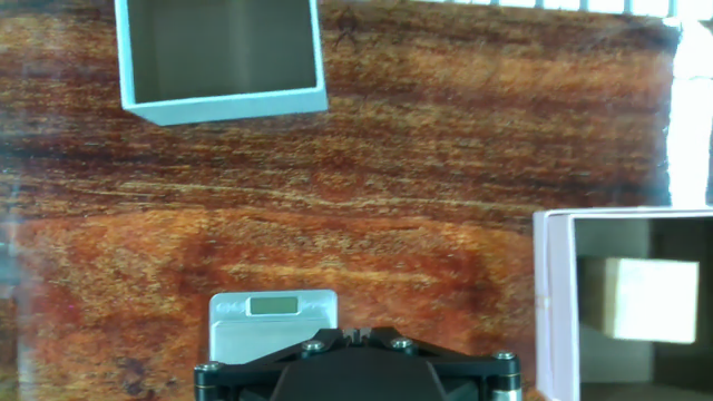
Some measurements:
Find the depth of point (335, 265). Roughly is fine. ~44 cm
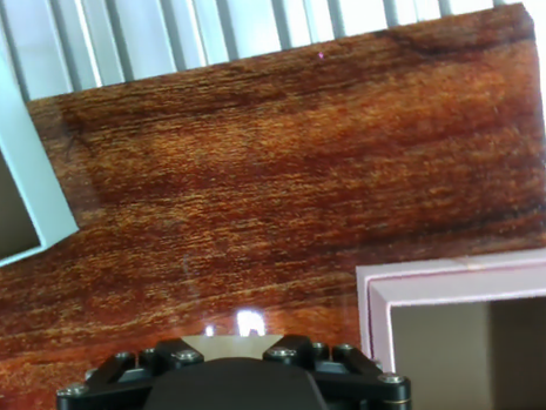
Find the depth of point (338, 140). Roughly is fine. ~41 cm
